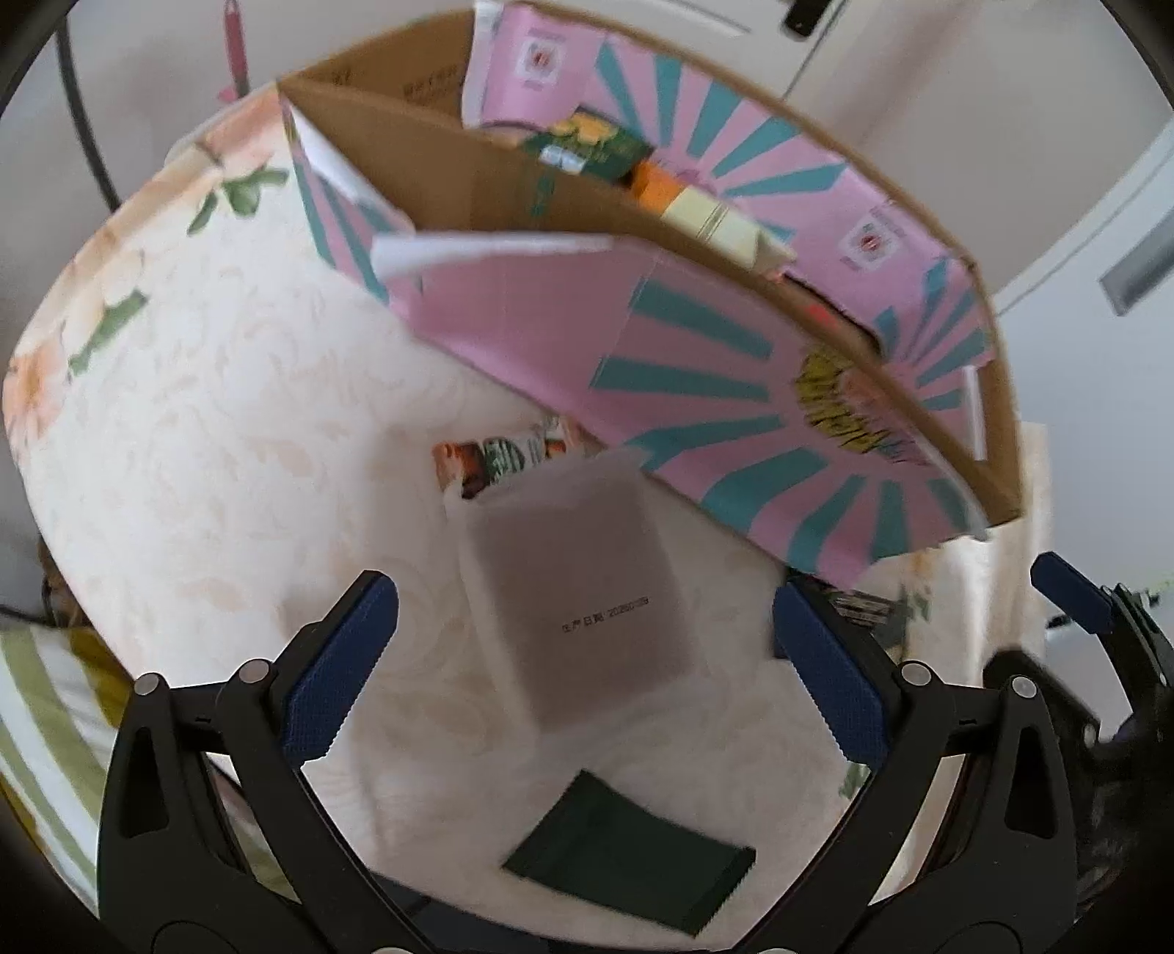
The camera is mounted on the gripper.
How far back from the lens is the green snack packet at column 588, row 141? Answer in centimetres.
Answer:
approx. 18.6 cm
